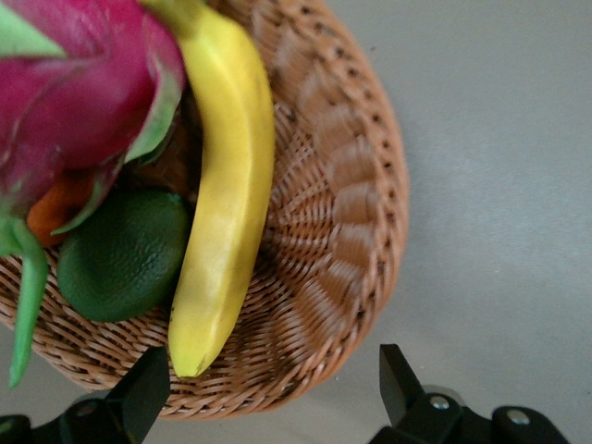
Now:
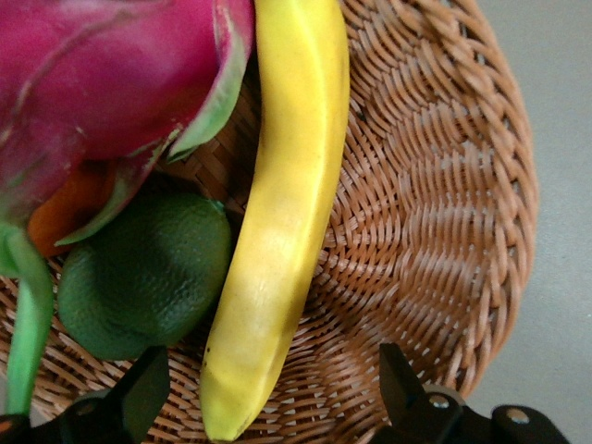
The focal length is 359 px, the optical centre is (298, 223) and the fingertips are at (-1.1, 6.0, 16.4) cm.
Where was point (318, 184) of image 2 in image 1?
[249, 176]
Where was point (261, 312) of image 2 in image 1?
[210, 277]
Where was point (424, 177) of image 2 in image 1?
[340, 165]
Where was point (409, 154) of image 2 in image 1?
[328, 148]
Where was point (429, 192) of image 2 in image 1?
[344, 178]
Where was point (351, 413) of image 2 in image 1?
[290, 353]
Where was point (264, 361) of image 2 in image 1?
[214, 314]
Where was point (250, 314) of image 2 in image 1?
[202, 279]
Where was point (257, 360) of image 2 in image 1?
[209, 314]
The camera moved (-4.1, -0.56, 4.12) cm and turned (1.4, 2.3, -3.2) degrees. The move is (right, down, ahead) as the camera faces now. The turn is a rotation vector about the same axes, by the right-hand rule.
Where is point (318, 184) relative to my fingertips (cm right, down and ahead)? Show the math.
Match in image 1: (249, 176)
Lens distortion: small
Corrected for the turn = (249, 176) rotated by (-1.4, -2.3, 3.2) degrees = (237, 182)
Shift in x = 237 - 318 = -81 px
Pixels from centre = 237 - 298 = -61 px
Depth = (focal length · move right - pixels from centre · move ahead) / shift = (359 · (-4.1) - (-61) · 4.12) / (-81) = (-1471.9 - (-251.32)) / (-81) = -1220.58 / (-81) = 15.1 cm
Right of the camera = (x - centre x) · depth / focal length = (318 - 298) · 15.1 / 359 = 0.8 cm
Down from the camera = (y - centre y) · depth / focal length = (184 - 223) · 15.1 / 359 = -1.6 cm
From the fingertips = (right, down, depth) - fingertips = (0.8, -1.6, 15.1) - (-1.1, 6.0, 16.4) = (1.9, -7.6, -1.3) cm
Would the fingertips close on that exact spot? no
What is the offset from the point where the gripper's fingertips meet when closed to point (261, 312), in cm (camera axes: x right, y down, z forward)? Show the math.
Match in image 1: (210, 277)
Lens distortion: small
Corrected for the turn = (210, 277) rotated by (-1.4, -2.3, 3.2) degrees = (191, 281)
Shift in x = 191 - 261 = -70 px
Pixels from centre = 191 - 298 = -107 px
Depth = (focal length · move right - pixels from centre · move ahead) / shift = (359 · (-4.1) - (-107) · 4.12) / (-70) = (-1471.9 - (-440.84)) / (-70) = -1031.06 / (-70) = 14.7 cm
Right of the camera = (x - centre x) · depth / focal length = (261 - 298) · 14.7 / 359 = -1.5 cm
Down from the camera = (y - centre y) · depth / focal length = (312 - 223) · 14.7 / 359 = 3.6 cm
From the fingertips = (right, down, depth) - fingertips = (-1.5, 3.6, 14.7) - (-1.1, 6.0, 16.4) = (-0.4, -2.4, -1.7) cm
Would the fingertips close on that exact spot? no
